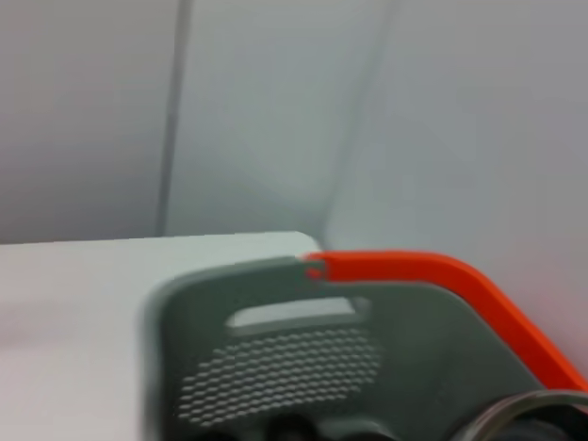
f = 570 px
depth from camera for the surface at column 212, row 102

It's 67.2 cm away.

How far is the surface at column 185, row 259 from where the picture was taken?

67.4 cm, roughly.

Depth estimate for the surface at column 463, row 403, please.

The depth is 46.8 cm.

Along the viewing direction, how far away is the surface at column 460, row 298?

45.5 cm, roughly.

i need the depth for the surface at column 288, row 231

It's roughly 82.2 cm from the lens.

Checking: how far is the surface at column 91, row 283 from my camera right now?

It's about 61.3 cm away.

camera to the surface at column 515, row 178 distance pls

I'd say 49.0 cm.

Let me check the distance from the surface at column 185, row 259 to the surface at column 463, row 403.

Roughly 35.2 cm.

